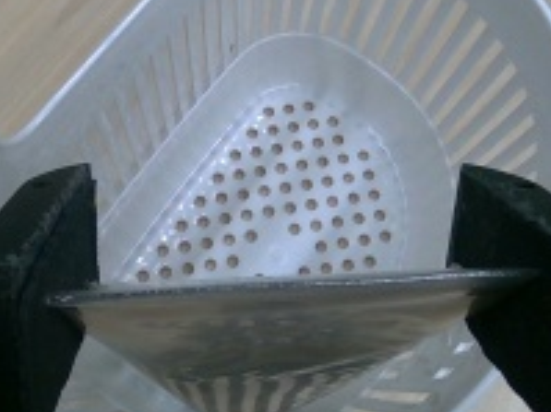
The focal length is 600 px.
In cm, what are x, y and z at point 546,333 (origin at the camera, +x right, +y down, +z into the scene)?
(3.4, 1.6, 8.0)

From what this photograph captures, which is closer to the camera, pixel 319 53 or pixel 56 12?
pixel 319 53

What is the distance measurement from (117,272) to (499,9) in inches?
5.97

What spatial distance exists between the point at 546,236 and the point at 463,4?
0.115 meters

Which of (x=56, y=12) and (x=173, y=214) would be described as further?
(x=56, y=12)

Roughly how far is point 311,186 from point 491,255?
14.8cm

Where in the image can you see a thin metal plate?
(286, 313)

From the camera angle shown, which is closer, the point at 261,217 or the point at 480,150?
the point at 480,150

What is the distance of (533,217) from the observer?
3.34 inches

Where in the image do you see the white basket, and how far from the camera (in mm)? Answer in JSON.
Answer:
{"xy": [524, 42], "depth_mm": 163}

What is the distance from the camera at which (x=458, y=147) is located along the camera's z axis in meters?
0.207

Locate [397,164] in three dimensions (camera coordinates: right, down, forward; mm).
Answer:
(47, -17, 242)

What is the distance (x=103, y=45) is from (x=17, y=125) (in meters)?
0.120

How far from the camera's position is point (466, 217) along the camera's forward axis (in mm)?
105

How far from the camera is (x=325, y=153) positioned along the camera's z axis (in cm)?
24.5

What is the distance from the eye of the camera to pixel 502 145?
185 mm

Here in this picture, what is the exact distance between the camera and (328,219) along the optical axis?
0.236 m

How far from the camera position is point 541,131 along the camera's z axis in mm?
159

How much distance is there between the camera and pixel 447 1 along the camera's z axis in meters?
0.180
